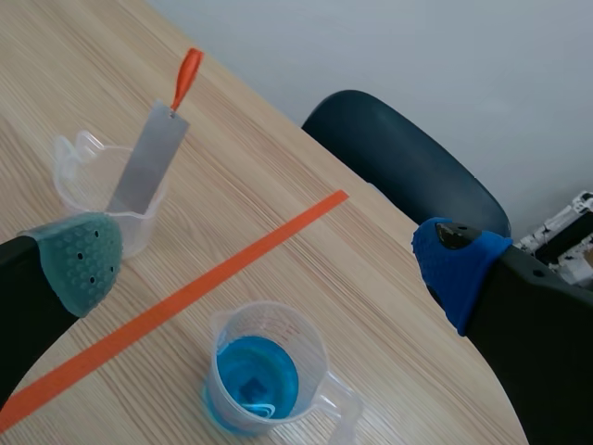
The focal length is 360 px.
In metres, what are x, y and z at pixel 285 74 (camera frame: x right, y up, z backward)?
(-0.053, 0.473, -1.172)

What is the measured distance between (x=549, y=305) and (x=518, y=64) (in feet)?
4.500

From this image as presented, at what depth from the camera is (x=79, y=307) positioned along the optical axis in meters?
0.093

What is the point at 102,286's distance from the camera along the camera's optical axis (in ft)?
0.327

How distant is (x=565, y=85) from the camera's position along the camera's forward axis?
1.206 meters

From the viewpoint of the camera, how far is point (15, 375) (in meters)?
0.078

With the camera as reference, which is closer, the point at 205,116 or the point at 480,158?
the point at 205,116

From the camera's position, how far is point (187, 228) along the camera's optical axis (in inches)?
16.95

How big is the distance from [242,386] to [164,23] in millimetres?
735

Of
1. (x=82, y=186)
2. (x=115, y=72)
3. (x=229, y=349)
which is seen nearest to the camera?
(x=229, y=349)

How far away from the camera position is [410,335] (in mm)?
449

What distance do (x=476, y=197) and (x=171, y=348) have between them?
20.67 inches

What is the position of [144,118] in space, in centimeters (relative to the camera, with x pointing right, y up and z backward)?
(-23.3, 15.1, -53.0)

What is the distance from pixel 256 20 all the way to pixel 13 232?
3.059ft

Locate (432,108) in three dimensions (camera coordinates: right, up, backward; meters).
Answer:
(0.457, 0.393, -1.269)

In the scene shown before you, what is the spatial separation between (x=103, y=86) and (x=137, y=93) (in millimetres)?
48

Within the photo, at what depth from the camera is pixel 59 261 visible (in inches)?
3.35

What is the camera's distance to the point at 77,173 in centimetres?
35.6

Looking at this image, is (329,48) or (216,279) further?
(329,48)

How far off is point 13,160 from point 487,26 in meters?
1.229

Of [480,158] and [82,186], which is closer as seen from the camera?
[82,186]

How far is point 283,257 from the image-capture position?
45.5 centimetres

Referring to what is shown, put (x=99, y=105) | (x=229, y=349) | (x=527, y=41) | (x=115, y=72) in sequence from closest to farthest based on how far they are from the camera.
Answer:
(x=229, y=349) → (x=99, y=105) → (x=115, y=72) → (x=527, y=41)
